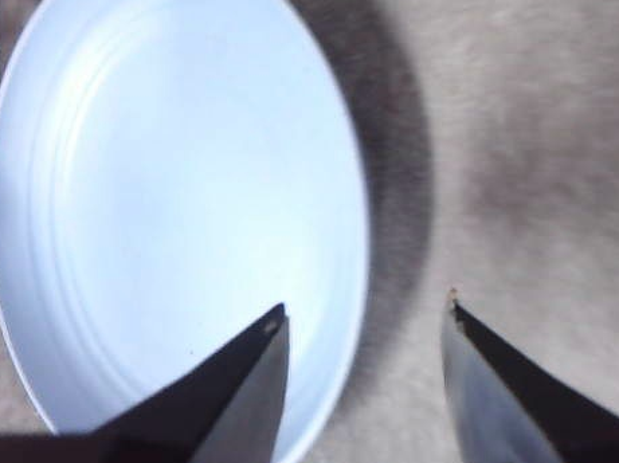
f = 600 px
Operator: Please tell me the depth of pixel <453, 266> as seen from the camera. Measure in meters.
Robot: 0.179 meters
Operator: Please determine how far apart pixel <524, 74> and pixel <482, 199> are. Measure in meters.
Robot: 0.037 meters
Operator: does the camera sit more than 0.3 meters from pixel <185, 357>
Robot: No
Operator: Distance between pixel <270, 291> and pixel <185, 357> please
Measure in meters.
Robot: 0.053 meters
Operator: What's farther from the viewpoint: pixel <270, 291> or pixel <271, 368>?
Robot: Pixel <270, 291>
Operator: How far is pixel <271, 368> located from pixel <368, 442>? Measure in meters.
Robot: 0.105 meters
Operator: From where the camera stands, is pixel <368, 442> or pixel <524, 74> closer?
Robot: Pixel <524, 74>
